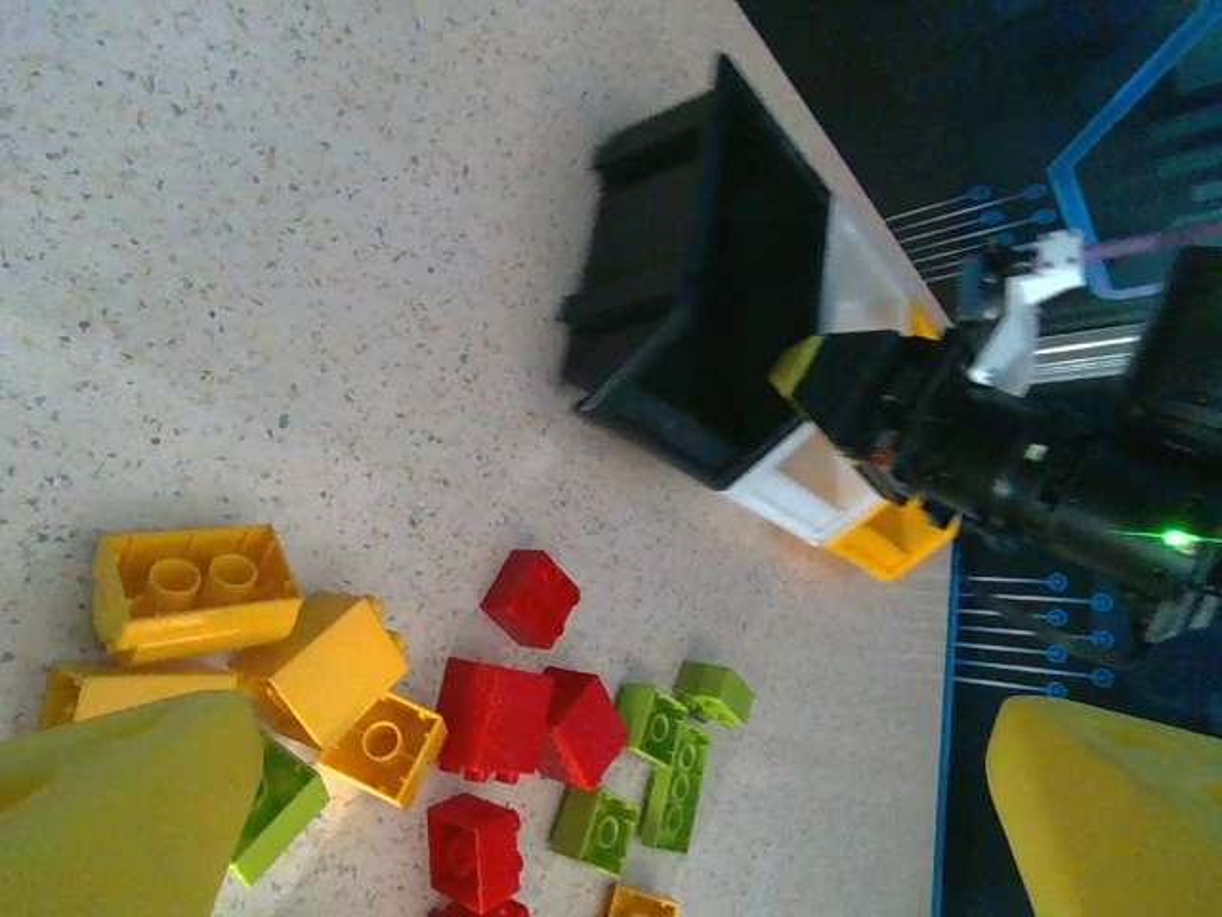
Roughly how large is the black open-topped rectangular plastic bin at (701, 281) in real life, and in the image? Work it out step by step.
Actual size ≈ 18.6 cm
Endpoints: (661, 454), (741, 77)
Size in the image = √((741 − 661)² + (454 − 77)²) = 385 px
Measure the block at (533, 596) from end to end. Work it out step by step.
Actual size ≈ 3.7 cm
Endpoints: (510, 636), (554, 562)
Size in the image = √((554 − 510)² + (636 − 562)²) = 86 px
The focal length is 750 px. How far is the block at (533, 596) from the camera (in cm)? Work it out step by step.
Depth = focal length × actual size / size in the image = 750 × 3.7 / 86 = 32.3 cm
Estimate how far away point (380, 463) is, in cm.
28.7
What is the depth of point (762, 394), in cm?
39.4
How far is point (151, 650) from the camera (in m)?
0.198
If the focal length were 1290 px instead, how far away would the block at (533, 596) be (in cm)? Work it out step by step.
Depth = focal length × actual size / size in the image = 1290 × 3.7 / 86 = 55.5 cm
